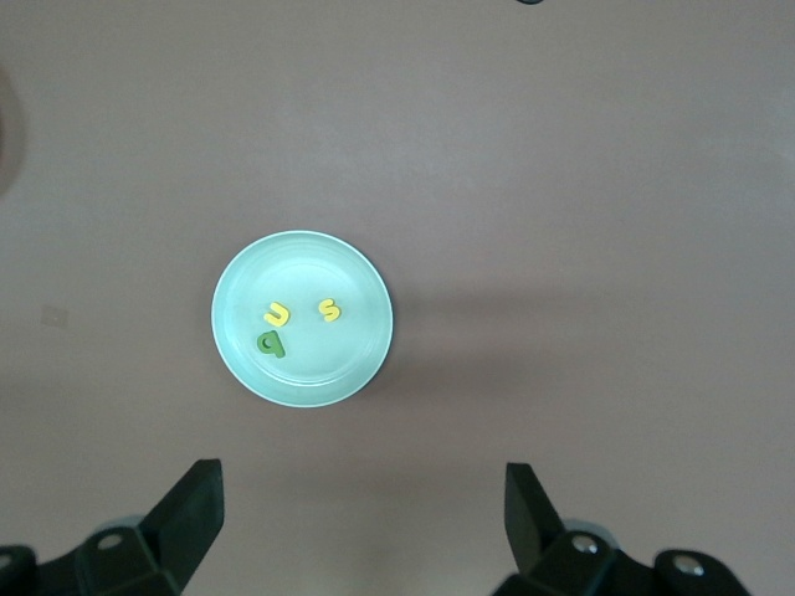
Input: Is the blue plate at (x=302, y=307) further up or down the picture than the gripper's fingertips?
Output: up
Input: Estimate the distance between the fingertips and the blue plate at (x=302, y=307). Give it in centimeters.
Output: 39.7 cm
